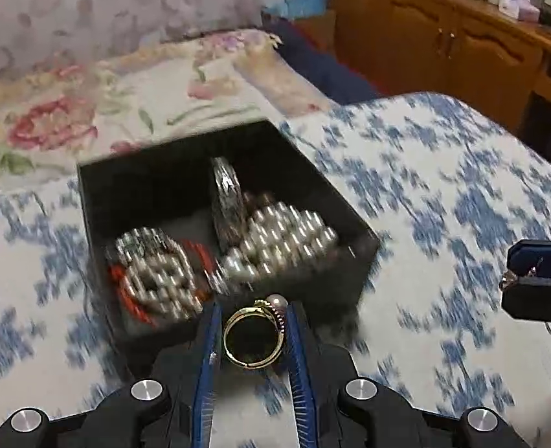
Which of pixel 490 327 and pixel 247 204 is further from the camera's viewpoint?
pixel 247 204

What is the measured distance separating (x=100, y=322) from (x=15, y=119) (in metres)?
1.011

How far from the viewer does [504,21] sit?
1061 mm

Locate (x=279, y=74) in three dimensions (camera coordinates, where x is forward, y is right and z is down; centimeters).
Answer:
(111.1, 1.4, -43.6)

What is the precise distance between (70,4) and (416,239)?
6.393 ft

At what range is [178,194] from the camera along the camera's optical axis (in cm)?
26.1

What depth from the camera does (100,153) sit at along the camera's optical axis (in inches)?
31.61

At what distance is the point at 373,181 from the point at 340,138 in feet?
0.212

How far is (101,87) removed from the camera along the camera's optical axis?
3.417ft

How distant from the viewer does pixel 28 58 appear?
1.553 meters

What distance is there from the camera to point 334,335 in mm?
213

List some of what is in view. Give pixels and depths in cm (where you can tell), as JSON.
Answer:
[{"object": "pearl", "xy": [254, 336], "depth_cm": 12.5}, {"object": "silver-and-red bracelet", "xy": [154, 276]}, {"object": "bed", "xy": [168, 87], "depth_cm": 104.2}, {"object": "wooden cabinet run", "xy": [436, 32], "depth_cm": 132.1}, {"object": "black box", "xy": [300, 169], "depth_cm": 23.7}, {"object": "upright silver bangle", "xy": [226, 195]}]

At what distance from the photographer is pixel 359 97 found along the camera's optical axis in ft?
3.352

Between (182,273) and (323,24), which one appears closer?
(182,273)

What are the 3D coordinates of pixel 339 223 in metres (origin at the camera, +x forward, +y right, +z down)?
(0.212, 0.034, 0.000)

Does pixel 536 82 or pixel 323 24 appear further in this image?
pixel 323 24

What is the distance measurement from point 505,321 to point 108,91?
1.105 meters

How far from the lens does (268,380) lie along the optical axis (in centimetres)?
19.1
